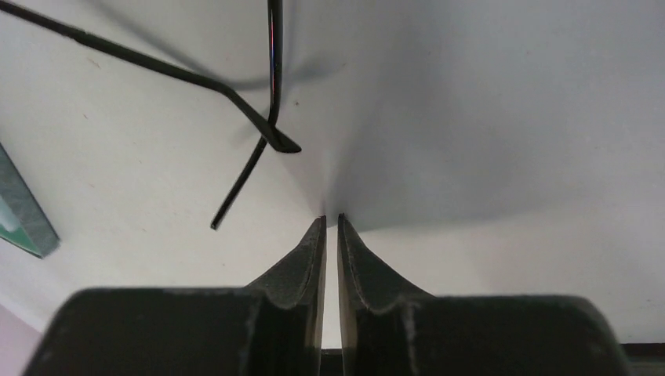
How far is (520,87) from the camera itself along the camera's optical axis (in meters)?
0.093

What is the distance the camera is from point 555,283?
0.127 metres

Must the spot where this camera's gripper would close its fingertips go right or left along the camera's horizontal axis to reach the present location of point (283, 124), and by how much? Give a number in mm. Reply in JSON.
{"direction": "left", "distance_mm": 18}

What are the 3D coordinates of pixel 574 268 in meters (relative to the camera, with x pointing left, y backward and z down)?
(-0.086, -0.120, 0.029)

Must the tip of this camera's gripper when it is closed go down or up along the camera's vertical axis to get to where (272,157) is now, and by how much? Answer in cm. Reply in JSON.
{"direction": "up", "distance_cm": 3.0}

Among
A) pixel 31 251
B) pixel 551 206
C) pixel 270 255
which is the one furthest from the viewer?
pixel 31 251

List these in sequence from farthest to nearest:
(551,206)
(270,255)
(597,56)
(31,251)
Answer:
(31,251), (270,255), (551,206), (597,56)

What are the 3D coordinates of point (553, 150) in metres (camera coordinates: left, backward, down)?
(-0.064, -0.099, -0.011)

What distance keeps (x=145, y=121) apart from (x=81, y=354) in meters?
0.154

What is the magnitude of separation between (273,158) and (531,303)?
0.400 feet

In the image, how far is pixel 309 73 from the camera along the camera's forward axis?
0.372 feet

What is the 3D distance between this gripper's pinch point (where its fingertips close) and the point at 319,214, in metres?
0.008

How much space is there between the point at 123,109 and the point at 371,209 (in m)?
0.127

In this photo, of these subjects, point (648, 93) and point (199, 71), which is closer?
point (648, 93)

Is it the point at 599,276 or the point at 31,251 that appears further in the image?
the point at 31,251

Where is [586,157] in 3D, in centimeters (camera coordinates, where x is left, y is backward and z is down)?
(-7.3, -9.7, -0.9)

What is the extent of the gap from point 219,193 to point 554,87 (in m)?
0.146

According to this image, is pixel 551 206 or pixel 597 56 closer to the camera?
pixel 597 56

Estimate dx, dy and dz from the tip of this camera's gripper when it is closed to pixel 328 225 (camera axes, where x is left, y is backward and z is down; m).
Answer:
(0.001, -0.006, 0.000)

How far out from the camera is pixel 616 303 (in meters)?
0.122

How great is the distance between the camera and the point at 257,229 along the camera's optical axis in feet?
0.581

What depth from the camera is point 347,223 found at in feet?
0.443

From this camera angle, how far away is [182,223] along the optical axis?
0.202 meters

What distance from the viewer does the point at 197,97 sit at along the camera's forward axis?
138 millimetres

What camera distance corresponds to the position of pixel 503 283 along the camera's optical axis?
13.7cm

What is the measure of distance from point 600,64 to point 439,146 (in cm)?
4.6
